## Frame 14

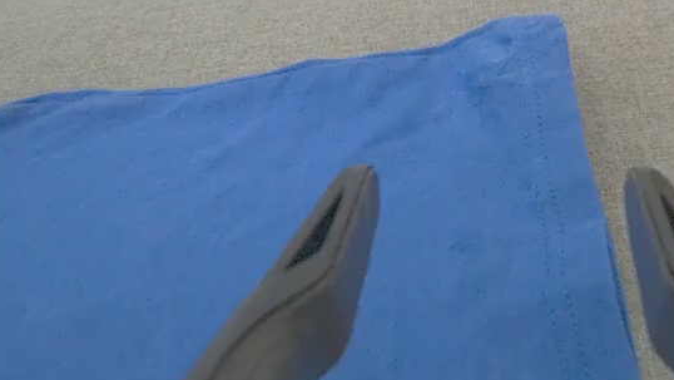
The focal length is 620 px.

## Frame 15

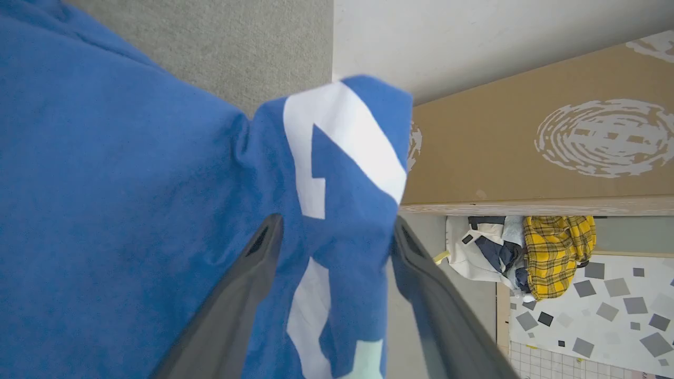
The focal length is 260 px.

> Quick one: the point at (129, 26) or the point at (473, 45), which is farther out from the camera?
the point at (473, 45)
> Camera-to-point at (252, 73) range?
0.15 m
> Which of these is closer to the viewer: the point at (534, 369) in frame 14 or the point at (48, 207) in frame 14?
the point at (534, 369) in frame 14
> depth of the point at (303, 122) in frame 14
0.23 m
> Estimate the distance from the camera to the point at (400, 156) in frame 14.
0.21 m
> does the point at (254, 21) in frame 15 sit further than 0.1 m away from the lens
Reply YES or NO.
YES
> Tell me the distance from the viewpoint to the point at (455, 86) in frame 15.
0.50 m
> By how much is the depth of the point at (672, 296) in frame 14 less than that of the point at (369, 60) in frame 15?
0.38 m
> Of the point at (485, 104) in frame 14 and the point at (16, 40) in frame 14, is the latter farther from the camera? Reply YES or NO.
YES
